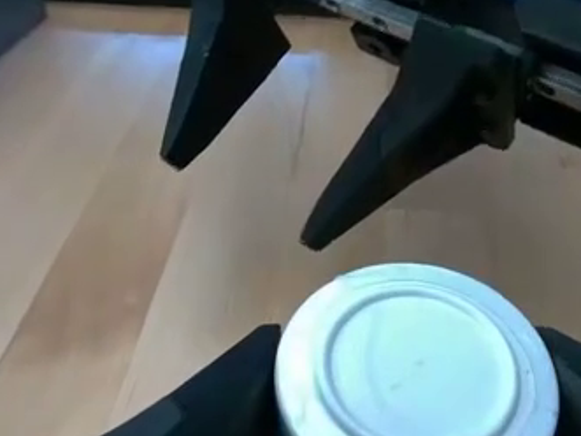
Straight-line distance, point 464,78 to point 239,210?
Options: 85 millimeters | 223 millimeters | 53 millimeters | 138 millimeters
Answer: 138 millimeters
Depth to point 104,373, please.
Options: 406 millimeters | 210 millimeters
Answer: 210 millimeters
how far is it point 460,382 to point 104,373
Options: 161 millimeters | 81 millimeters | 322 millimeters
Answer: 161 millimeters
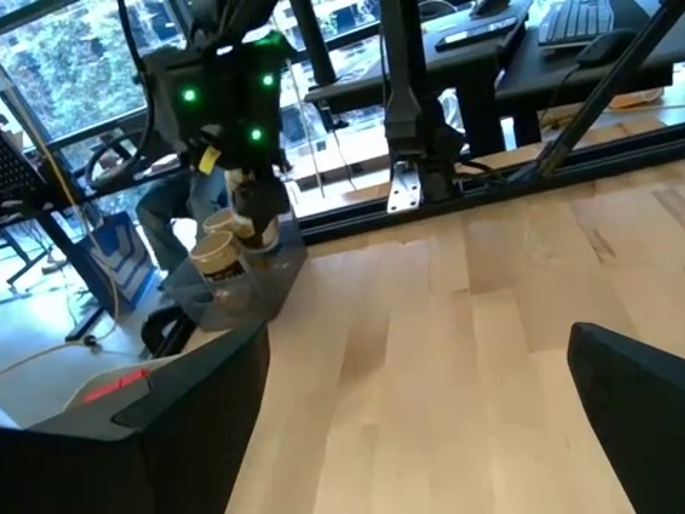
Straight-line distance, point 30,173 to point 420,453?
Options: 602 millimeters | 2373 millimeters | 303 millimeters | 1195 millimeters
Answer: 2373 millimeters
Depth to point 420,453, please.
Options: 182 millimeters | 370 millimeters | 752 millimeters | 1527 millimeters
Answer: 370 millimeters
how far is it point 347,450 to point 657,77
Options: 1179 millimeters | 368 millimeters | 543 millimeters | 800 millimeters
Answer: 800 millimeters
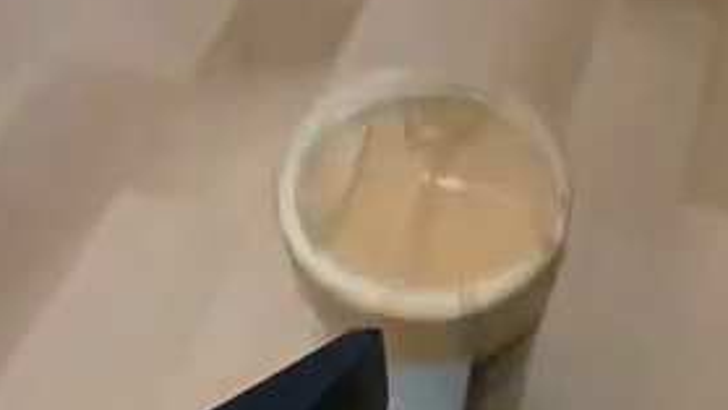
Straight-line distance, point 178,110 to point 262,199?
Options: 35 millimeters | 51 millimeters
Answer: 51 millimeters
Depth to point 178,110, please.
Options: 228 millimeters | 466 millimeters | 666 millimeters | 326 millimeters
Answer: 326 millimeters
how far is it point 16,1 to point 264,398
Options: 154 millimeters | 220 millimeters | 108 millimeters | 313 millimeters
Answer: 313 millimeters
